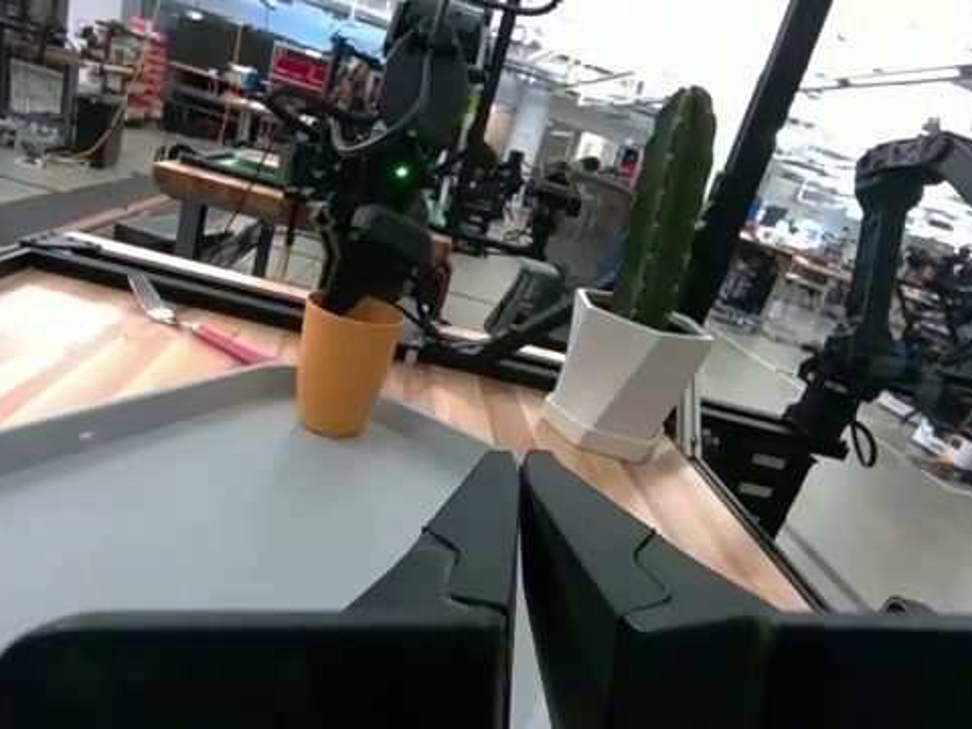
(1) Please report the left/right offset of the orange cup from the gripper. Roughly is fine.
Solution: 0.11 m to the left
(2) How far is the orange cup beyond where the jaws currently end, along the gripper axis? Roughly is fine.
Solution: about 0.39 m
